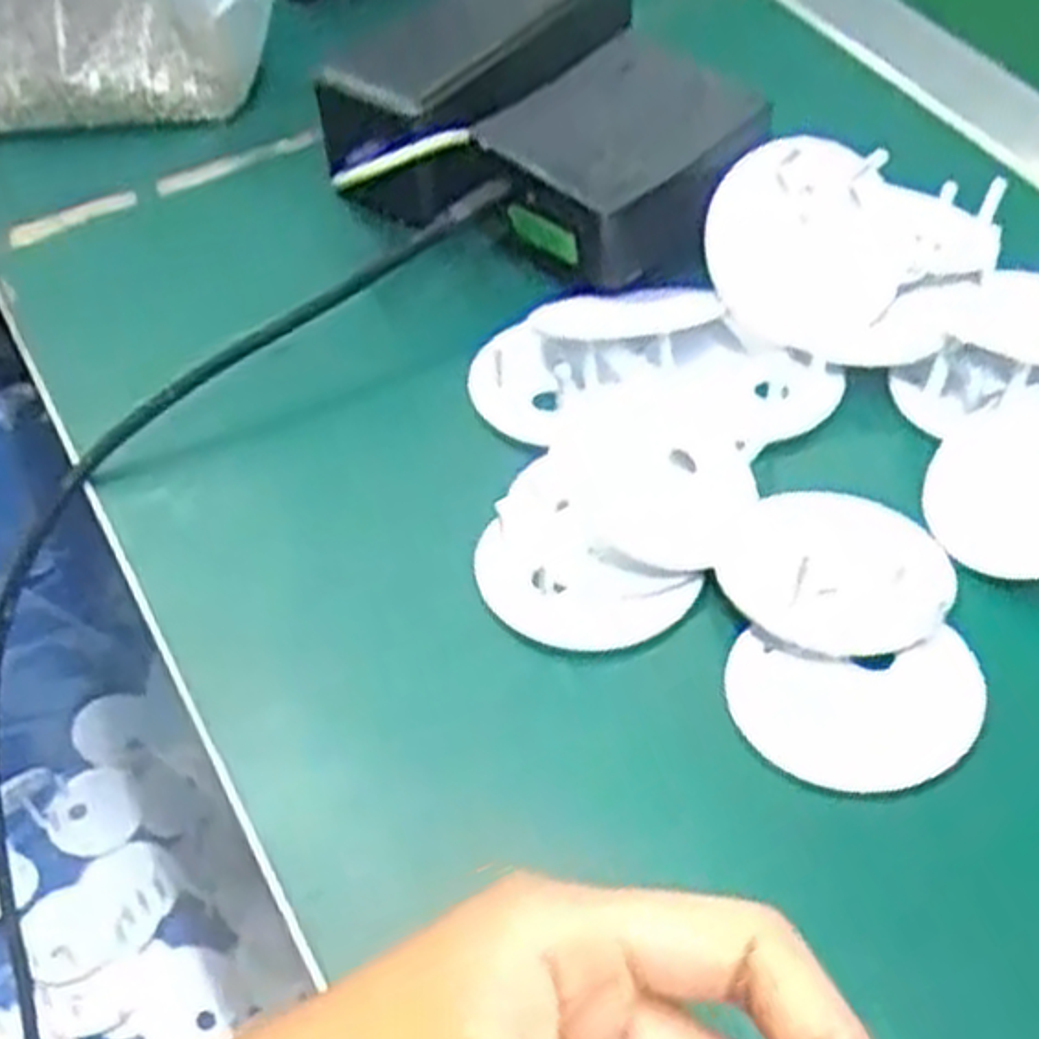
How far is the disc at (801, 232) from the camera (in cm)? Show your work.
Endpoints: (801, 134), (803, 351)
Physical size ≈ 6.7 cm
Apparent size = √((803 − 801)² + (351 − 134)²) = 217 px
Focal length ≈ 1420 px
Depth = focal length × physical size / apparent size = 1420 × 6.7 / 217 = 43.8 cm
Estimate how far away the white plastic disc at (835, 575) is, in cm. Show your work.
Endpoints: (714, 575), (956, 575)
Physical size ≈ 6.6 cm
Apparent size = 956 − 714 = 242 px
Depth = focal length × physical size / apparent size = 1420 × 6.6 / 242 = 38.7 cm
